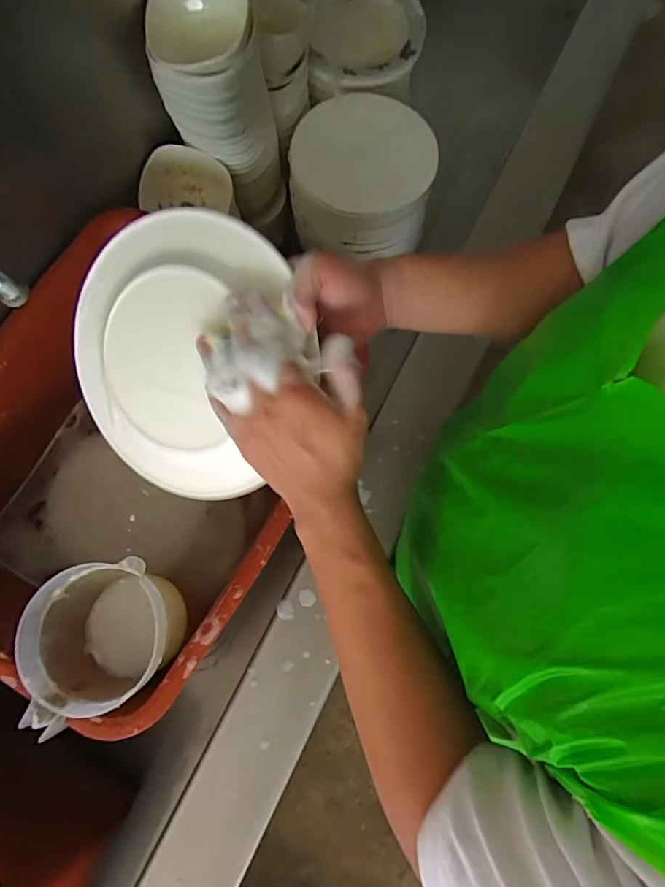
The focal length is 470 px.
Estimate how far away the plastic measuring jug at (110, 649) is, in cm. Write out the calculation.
Edge pixels: (140, 558), (38, 742)
Actual size ≈ 24.3 cm
Size in pixels = √((140 − 38)² + (742 − 558)²) = 210 px
Depth = focal length × actual size / size in pixels = 470 × 24.3 / 210 = 54.4 cm
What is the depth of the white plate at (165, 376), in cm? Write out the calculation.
Edge pixels: (185, 207), (185, 497)
Actual size ≈ 24.8 cm
Size in pixels = 497 − 207 = 290 px
Depth = focal length × actual size / size in pixels = 470 × 24.8 / 290 = 40.2 cm
